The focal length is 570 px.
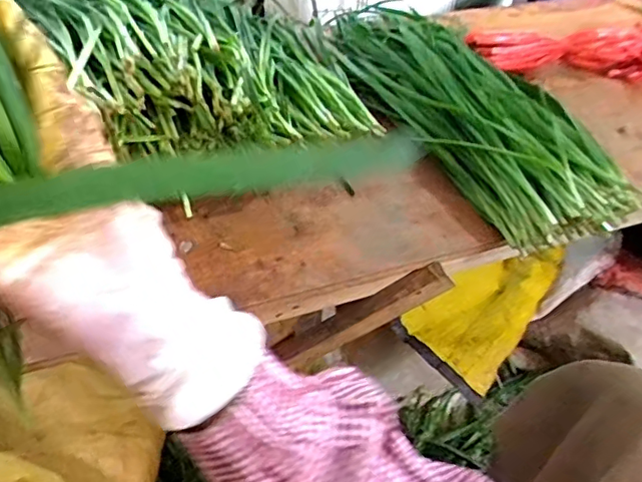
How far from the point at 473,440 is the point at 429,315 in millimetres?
229

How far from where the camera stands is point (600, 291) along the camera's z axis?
903mm

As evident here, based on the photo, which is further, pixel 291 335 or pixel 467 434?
pixel 467 434

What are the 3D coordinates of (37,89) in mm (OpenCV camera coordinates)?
(-114, -61, 228)

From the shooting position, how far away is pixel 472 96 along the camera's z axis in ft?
2.02

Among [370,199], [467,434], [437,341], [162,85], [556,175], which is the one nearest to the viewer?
[162,85]

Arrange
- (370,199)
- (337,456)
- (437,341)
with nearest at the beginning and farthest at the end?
(337,456) < (370,199) < (437,341)

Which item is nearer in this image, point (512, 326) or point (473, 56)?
point (473, 56)

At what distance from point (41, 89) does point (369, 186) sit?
407 mm

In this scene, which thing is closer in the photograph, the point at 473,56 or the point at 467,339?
the point at 473,56

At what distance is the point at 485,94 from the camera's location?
0.62 m

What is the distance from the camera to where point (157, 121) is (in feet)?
1.69

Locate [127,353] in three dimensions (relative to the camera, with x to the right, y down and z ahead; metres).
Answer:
(-0.074, 0.043, 0.219)

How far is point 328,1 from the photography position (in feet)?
3.74

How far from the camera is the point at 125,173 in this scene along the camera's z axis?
0.15 m

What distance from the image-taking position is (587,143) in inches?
21.96

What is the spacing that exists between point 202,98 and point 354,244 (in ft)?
0.64

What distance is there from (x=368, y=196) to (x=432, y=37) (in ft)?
0.84

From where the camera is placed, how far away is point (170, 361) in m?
0.22

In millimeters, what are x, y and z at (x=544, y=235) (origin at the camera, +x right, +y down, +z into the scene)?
(205, -5, 525)

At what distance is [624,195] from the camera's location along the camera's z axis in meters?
0.52

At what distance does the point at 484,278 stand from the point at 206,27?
0.55m

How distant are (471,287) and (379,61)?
1.179ft
